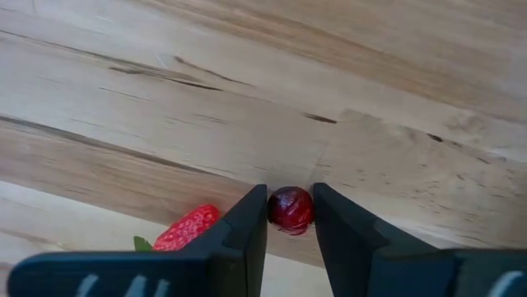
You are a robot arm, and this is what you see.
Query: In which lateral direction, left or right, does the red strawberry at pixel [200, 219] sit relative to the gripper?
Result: left
